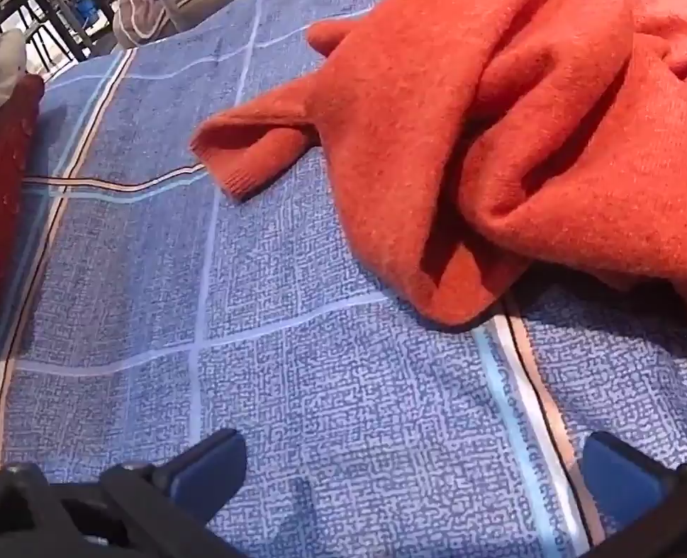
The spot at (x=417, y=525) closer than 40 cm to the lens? Yep.
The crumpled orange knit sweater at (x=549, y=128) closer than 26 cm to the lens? Yep.
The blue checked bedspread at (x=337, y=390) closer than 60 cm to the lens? Yep.
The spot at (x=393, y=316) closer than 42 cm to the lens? Yep.
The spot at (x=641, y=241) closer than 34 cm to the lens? Yep.
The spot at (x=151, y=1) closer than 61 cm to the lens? Nope.
